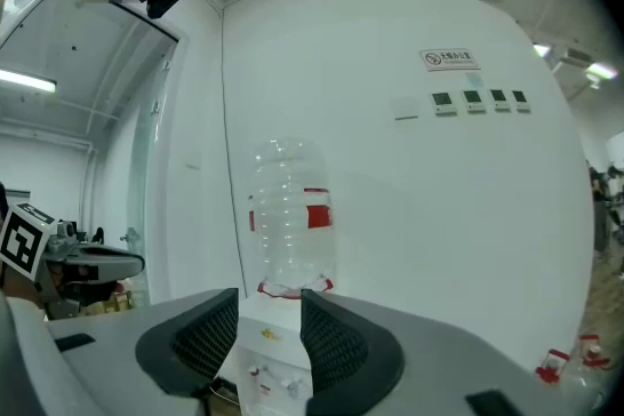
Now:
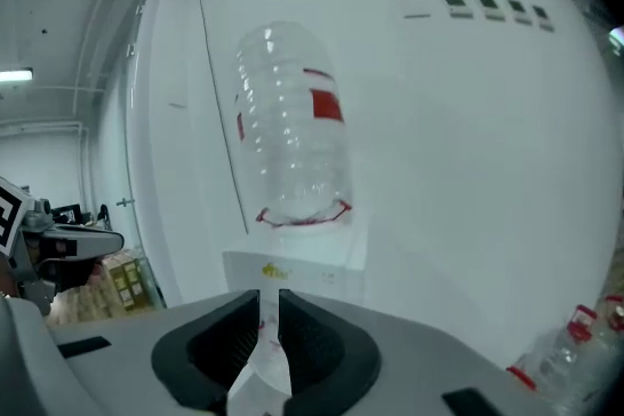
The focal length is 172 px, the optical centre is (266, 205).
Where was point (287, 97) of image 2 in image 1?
[290, 211]
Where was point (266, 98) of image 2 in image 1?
[275, 208]
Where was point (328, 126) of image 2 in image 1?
[319, 231]
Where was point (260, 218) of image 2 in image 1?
[260, 290]
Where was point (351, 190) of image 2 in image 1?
[335, 267]
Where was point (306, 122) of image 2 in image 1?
[302, 231]
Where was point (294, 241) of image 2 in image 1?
[286, 313]
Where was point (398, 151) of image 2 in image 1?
[374, 238]
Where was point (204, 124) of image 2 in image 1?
[215, 187]
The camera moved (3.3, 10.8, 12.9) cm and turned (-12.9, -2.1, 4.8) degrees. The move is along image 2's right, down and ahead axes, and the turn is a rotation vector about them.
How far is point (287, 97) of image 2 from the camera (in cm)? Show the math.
In image 1: (290, 211)
Lens distortion: too large to triangulate
Depth ≈ 28.0 cm
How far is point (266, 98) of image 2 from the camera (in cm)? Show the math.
In image 1: (275, 208)
Lens distortion: too large to triangulate
Depth ≈ 29.4 cm
